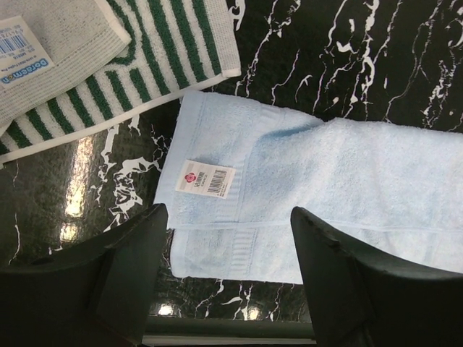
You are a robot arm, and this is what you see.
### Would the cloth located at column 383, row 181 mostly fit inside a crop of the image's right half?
yes

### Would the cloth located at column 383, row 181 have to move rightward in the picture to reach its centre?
no

